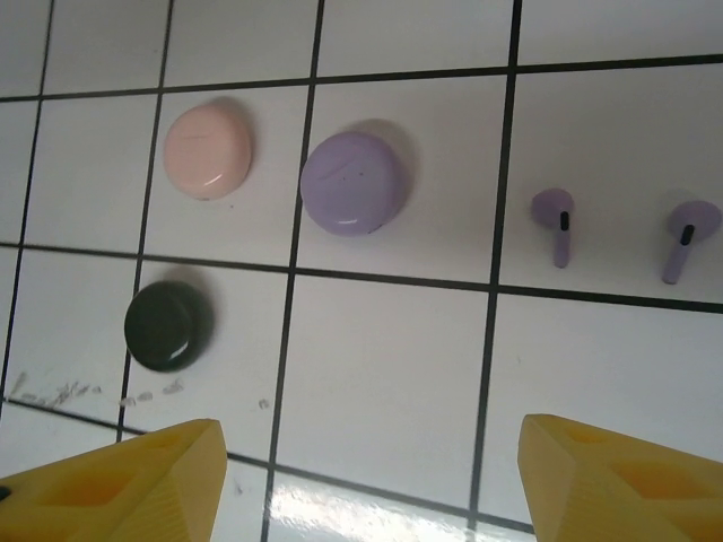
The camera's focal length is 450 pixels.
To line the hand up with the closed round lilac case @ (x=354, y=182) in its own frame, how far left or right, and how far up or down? 0.2 in left, 0.8 in up
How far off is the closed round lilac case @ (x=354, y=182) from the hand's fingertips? 5.2 in
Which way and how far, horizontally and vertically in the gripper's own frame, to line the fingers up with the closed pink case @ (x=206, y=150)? 3.2 in left, 1.1 in up
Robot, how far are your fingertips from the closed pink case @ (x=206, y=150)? 7.4 in
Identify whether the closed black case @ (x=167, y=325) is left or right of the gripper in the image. Left
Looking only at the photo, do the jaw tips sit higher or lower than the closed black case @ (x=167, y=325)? Lower
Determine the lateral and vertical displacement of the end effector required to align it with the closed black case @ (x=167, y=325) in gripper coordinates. 4.1 in left, 2.1 in down
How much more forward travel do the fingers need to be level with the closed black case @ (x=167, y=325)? 5.0 in
